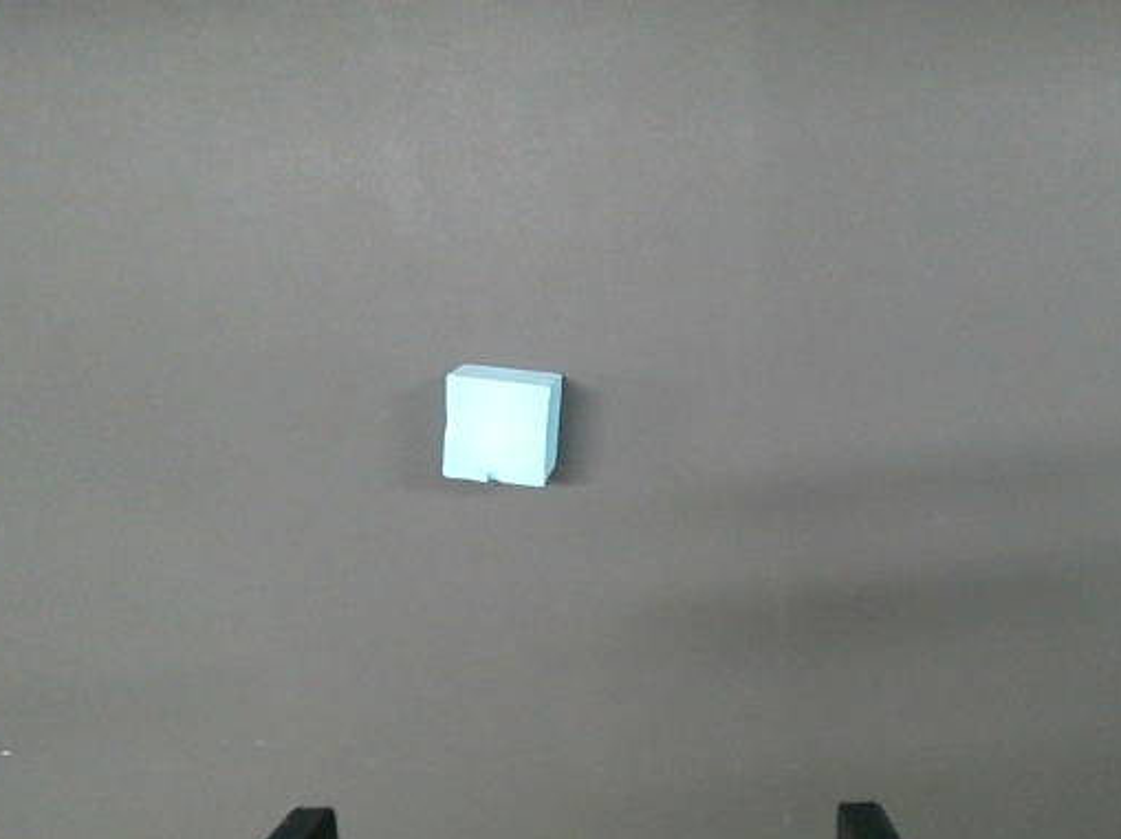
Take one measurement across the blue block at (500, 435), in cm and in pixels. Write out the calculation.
Real size ≈ 6.7 cm
Edge pixels: (498, 483), (505, 369)
Size in pixels = √((505 - 498)² + (483 - 369)²) = 114 px
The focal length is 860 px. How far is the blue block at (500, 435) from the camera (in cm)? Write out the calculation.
Depth = focal length × real size / size in pixels = 860 × 6.7 / 114 = 50.5 cm
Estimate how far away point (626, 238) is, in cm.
51.8
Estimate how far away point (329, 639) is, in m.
0.593
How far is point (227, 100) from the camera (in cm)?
49.7
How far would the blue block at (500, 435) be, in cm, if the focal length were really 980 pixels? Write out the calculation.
Depth = focal length × real size / size in pixels = 980 × 6.7 / 114 = 57.6 cm
